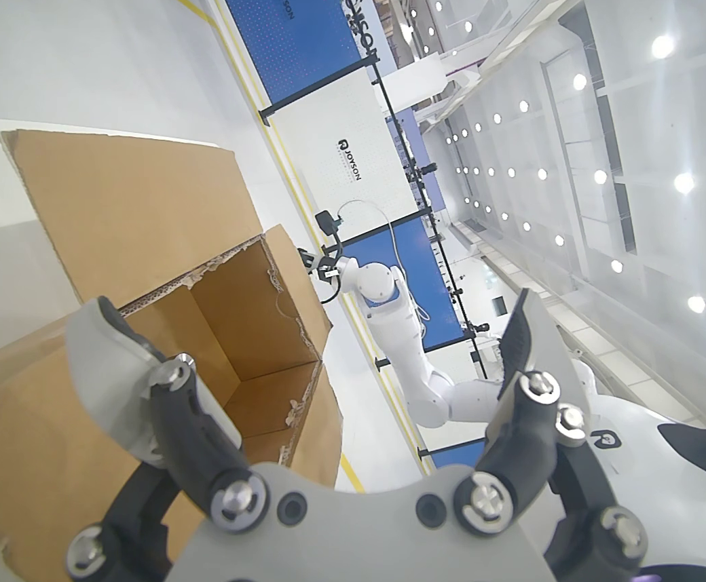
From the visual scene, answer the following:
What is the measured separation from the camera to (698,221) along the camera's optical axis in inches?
152.70

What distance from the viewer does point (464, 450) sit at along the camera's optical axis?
12.454 ft

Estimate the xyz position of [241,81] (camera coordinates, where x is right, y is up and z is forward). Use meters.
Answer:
(-0.993, 1.863, 2.802)

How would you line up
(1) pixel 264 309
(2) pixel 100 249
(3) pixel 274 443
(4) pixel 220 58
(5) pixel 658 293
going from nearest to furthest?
(2) pixel 100 249 → (3) pixel 274 443 → (1) pixel 264 309 → (4) pixel 220 58 → (5) pixel 658 293

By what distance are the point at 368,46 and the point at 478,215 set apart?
238.10 inches

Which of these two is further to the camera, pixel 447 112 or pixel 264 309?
pixel 447 112

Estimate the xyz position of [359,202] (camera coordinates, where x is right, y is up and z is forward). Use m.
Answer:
(0.062, 0.845, 3.085)

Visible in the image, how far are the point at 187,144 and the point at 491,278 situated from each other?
7.616 meters

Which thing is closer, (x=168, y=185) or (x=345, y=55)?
(x=168, y=185)

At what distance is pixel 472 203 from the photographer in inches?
306.36

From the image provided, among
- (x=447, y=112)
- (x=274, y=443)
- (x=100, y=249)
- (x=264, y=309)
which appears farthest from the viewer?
(x=447, y=112)

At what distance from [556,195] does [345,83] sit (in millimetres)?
5364

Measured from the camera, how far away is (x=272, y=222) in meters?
2.487

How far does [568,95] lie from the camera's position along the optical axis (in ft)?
16.661

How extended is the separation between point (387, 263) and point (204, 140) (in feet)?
6.357

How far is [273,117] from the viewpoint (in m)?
2.914

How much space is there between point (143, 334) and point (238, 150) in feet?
7.338

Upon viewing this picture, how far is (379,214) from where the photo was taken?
121.94 inches

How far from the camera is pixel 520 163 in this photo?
6777 mm

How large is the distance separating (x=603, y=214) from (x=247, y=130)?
19.140ft

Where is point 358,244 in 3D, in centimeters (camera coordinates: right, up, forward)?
(5.9, 46.8, 327.7)

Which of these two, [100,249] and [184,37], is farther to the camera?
[184,37]

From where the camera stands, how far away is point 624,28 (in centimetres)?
385.1
